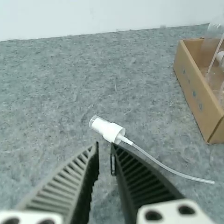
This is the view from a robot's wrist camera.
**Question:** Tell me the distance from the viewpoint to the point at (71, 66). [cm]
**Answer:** It's roughly 39.6 cm from the lens.

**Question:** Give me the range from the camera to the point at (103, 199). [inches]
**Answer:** 8.8 in or so.

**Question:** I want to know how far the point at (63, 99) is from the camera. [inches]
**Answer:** Estimated at 13.3 in.

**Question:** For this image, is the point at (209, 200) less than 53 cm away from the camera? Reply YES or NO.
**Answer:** YES.

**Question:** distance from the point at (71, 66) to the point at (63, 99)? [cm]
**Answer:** That's roughly 8.7 cm.

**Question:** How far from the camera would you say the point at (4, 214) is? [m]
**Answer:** 0.074 m or so.

